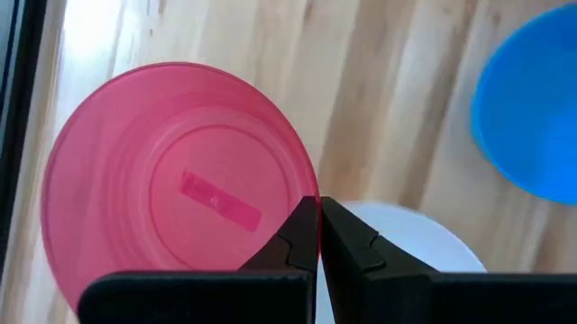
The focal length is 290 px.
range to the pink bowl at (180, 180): 13.6 centimetres
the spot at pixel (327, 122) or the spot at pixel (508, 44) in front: The spot at pixel (508, 44)
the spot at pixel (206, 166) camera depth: 13.5 centimetres
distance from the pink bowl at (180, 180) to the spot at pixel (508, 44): 22.2 centimetres
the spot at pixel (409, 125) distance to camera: 23.5 centimetres
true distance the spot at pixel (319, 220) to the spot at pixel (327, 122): 17.2 centimetres
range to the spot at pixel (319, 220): 8.7 centimetres
